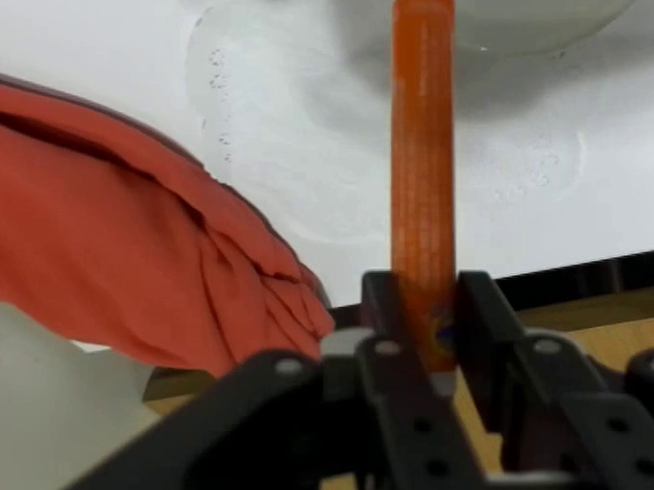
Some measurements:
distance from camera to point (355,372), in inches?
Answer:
roughly 5.0 inches
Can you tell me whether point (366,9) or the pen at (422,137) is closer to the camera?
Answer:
the pen at (422,137)
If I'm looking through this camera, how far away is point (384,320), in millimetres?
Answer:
roughly 143 millimetres
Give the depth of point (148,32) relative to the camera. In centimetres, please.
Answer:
roughly 39.3 centimetres
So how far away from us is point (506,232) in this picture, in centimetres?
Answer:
roughly 48.3 centimetres
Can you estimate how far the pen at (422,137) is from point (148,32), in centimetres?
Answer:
roughly 26.2 centimetres
